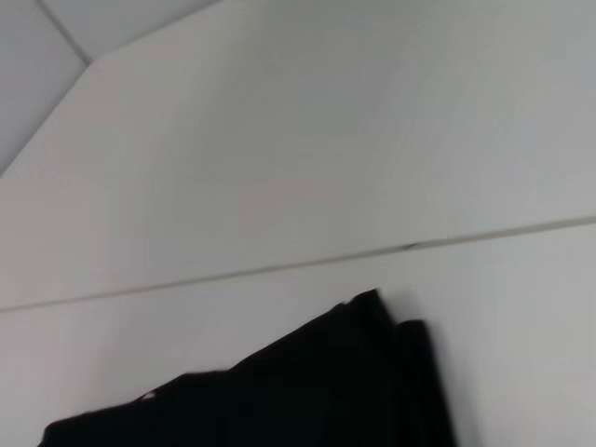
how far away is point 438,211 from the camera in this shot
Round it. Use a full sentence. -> The estimated depth of point 438,211 from the camera is 15 in.
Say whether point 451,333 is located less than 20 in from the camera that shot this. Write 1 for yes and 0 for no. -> 1
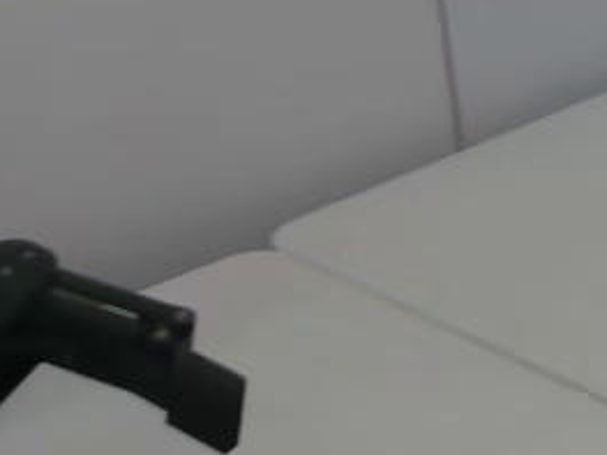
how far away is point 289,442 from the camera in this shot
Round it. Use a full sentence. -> The estimated depth of point 289,442 from the camera is 25 in.
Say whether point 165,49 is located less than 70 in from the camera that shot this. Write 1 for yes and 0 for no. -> 1
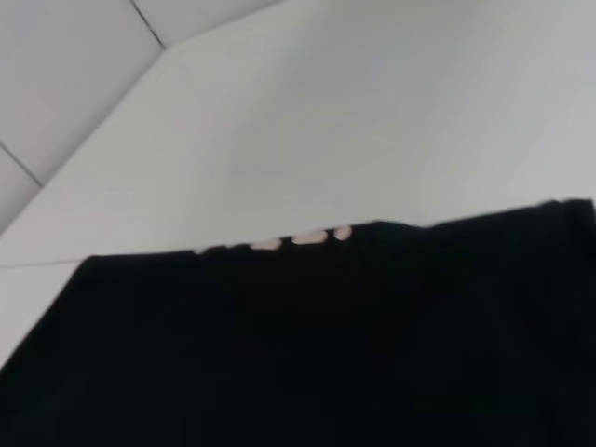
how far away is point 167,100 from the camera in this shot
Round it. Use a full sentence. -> The estimated depth of point 167,100 from the camera is 36 in.
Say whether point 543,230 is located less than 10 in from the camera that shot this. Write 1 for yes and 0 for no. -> 0
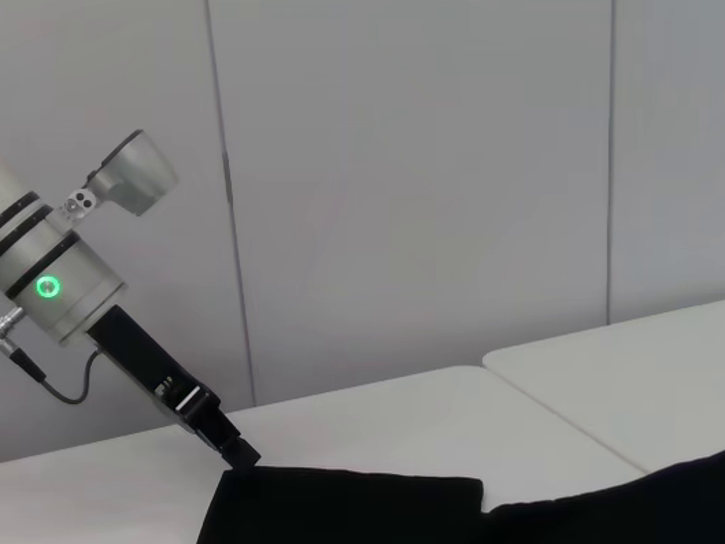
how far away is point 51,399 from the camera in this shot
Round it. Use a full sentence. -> The estimated depth of point 51,399 from the camera is 29 in.
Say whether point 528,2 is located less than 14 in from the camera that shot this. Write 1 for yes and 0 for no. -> 0
